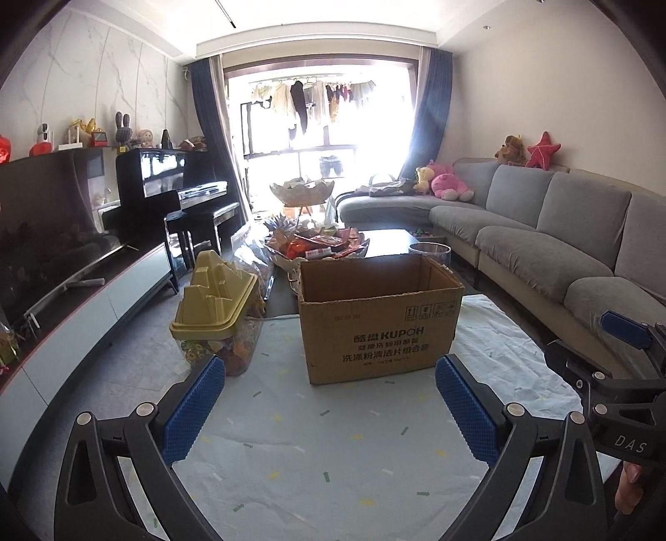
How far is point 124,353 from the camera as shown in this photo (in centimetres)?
101.6

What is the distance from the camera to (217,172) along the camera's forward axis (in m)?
2.422

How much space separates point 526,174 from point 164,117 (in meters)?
3.311

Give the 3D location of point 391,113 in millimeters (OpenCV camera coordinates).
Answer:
(871, -2416, 2996)

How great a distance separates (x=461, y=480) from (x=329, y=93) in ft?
12.337

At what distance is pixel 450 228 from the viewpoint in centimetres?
158.7

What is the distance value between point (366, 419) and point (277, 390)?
0.476ft

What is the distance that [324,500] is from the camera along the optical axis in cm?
20.7

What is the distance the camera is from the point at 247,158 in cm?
379.9

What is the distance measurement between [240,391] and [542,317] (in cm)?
117.2

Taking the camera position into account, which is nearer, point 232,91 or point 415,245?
point 415,245

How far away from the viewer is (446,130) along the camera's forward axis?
2411 millimetres

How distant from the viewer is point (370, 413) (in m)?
0.320

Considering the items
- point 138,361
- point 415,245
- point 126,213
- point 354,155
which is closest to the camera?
point 415,245

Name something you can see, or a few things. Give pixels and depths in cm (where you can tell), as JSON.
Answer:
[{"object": "pale cloth", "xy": [333, 450], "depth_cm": 27.1}, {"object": "TV cabinet", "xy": [104, 300]}, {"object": "black piano", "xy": [167, 183], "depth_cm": 167.3}, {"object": "yellow mountain-shaped lid", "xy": [217, 300], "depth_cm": 37.6}, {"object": "open brown cardboard box", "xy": [377, 329], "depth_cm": 33.5}]

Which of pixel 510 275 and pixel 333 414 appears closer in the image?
pixel 333 414

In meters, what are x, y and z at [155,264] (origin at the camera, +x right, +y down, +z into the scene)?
(-1.124, -0.122, 1.369)

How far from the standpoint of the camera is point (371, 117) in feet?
9.972
